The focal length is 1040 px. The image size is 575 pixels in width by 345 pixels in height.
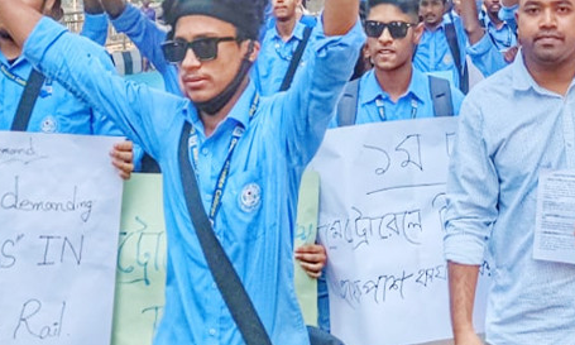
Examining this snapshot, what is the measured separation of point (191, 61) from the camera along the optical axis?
2531mm

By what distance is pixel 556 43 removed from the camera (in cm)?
275

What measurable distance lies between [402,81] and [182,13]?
1441 mm

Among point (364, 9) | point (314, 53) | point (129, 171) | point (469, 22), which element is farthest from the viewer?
point (469, 22)

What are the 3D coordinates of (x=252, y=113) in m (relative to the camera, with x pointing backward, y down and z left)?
(-2.56, -0.15, 0.09)

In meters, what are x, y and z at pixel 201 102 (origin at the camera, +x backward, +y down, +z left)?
(-2.55, -0.17, 0.21)

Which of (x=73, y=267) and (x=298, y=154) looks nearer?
(x=298, y=154)

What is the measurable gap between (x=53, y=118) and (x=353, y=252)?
3.66 ft

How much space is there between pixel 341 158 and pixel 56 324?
1105mm

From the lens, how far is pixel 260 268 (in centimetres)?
249

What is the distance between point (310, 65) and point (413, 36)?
4.79 feet

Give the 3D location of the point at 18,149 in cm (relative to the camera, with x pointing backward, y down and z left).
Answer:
(-341, -7, 87)

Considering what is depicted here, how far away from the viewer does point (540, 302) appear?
275 cm

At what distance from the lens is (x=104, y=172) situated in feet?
11.1

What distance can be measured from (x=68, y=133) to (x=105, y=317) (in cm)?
62

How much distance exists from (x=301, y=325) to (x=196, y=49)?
0.74 metres

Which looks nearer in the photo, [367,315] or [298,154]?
[298,154]

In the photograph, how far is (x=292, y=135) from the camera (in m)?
2.53

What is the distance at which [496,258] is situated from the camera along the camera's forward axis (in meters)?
2.88

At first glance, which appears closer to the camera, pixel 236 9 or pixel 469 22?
pixel 236 9

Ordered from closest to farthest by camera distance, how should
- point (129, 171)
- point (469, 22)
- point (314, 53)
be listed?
point (314, 53), point (129, 171), point (469, 22)

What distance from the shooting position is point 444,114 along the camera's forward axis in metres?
3.79

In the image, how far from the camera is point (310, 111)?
97.3 inches
